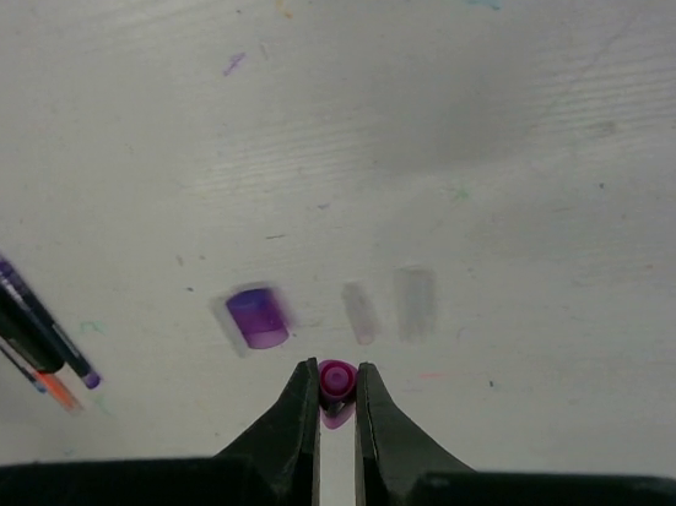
**Question:** Which is nearer in depth, point (264, 156) or point (587, 409)?
**Answer:** point (264, 156)

**Question:** Length of the straight line joining point (587, 409) and point (69, 67) (metres)? Roughly is fine. Just the number.
**Answer:** 0.31

**Question:** What distance separates point (596, 172) from the camera (metres)? Roughly is fine. Just the number.
**Answer:** 0.19

